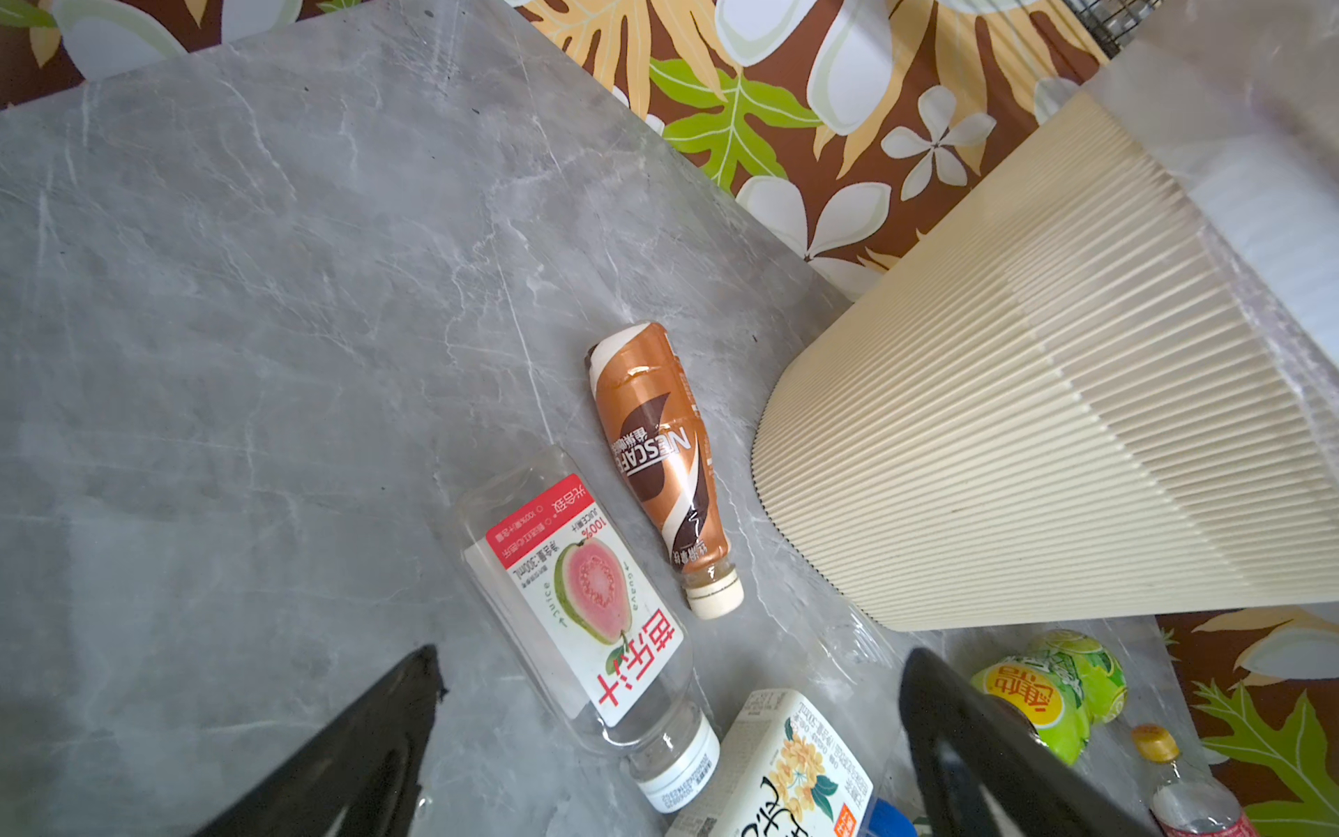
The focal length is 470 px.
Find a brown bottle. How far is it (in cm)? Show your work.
Position in the image: (639, 385)
Edges: (616, 333), (726, 612)
Span in pixels = √((726 - 616)² + (612 - 333)²) = 300 px
Physical span ≈ 16.0 cm
Distance = focal length × physical span / span in pixels = 470 × 16.0 / 300 = 25.1 cm
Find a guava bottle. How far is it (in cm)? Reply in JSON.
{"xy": [597, 635], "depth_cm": 20.2}
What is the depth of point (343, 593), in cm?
20.1
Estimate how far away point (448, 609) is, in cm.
21.8
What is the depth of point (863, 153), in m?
0.498
